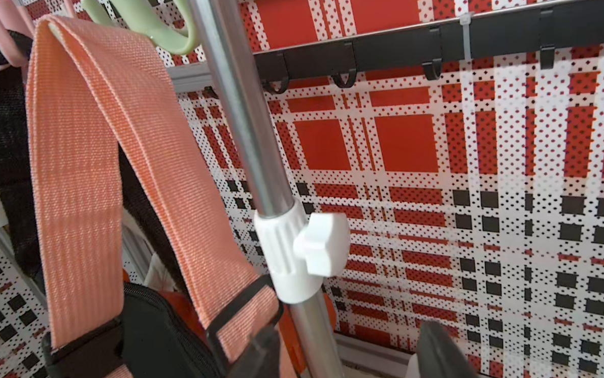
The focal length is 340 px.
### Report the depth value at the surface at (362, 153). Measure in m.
around 0.420 m

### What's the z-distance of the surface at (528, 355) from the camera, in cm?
around 45.7 cm

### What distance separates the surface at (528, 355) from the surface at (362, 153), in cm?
around 35.3 cm

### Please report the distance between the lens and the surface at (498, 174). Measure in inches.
around 13.5 in

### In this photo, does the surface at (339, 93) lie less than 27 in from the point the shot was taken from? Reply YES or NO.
YES

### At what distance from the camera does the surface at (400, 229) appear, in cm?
around 45.7 cm

